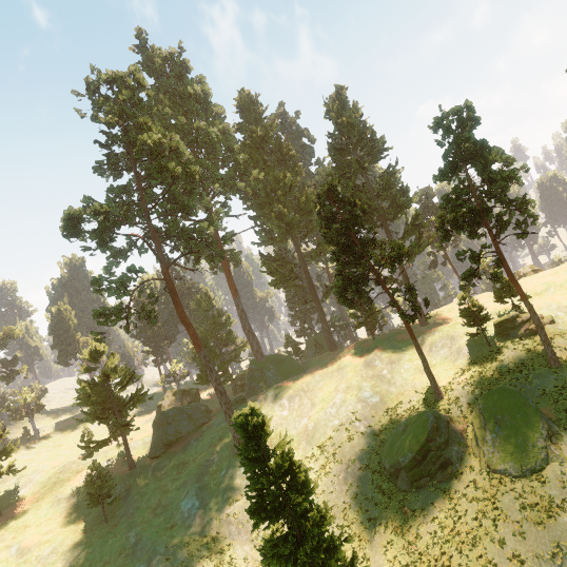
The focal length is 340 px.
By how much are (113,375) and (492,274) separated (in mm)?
43782

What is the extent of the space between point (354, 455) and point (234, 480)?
12899 mm

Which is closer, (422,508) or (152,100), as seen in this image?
(422,508)

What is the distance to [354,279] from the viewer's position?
29.7 metres

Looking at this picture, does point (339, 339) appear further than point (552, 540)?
Yes

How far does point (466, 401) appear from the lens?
3026 centimetres

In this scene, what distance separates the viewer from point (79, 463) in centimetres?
5037

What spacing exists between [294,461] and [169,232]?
3265 centimetres

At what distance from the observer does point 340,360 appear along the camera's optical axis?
156ft

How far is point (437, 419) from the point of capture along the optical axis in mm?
27942

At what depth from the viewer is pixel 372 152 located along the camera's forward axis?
170ft

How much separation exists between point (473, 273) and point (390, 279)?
25.5 meters

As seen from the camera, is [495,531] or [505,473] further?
[505,473]

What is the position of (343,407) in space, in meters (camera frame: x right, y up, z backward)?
(6.85, -13.89, -38.64)

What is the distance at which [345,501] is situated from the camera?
100ft

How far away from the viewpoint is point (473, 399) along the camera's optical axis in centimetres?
2987

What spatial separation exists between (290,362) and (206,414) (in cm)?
1469

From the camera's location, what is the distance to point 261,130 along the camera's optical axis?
58662 millimetres

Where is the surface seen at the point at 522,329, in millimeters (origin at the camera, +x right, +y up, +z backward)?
(23655, -4474, -32241)

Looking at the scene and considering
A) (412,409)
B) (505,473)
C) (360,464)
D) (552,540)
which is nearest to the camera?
(552,540)

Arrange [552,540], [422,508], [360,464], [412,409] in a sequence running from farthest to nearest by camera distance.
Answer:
[412,409]
[360,464]
[422,508]
[552,540]

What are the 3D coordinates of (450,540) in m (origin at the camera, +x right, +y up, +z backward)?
(11.07, -16.84, -22.55)

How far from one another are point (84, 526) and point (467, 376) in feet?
137
